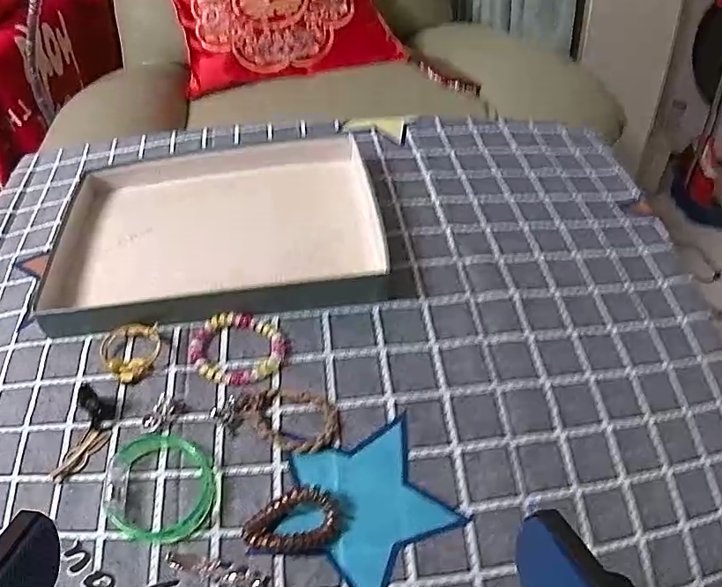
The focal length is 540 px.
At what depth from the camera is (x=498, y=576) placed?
283mm

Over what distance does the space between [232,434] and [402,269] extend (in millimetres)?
198

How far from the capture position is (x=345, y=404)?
365 millimetres

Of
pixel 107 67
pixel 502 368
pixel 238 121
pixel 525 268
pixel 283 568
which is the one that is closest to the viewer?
pixel 283 568

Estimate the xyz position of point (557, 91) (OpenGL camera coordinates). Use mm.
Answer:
(332, 340, -820)

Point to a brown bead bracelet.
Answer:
(295, 519)

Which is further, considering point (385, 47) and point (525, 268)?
point (385, 47)

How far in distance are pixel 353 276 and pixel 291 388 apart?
3.74 inches

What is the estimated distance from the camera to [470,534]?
30.2 cm

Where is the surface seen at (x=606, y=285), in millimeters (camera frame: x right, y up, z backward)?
(218, 13, -449)

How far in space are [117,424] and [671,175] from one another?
5.674ft

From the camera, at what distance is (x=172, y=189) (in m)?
0.534

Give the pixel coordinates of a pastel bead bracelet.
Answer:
[239,348]

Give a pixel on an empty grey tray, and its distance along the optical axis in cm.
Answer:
(212,298), 39.9 cm

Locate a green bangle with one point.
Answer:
[161, 485]

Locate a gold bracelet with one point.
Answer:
(130, 352)

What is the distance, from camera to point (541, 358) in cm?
39.4

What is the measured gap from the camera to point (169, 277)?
0.446 meters

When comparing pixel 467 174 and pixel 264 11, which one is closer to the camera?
pixel 467 174

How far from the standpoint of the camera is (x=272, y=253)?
464 millimetres

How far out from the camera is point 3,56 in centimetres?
82.5

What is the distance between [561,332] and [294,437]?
22.3cm

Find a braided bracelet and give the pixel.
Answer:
(301, 420)
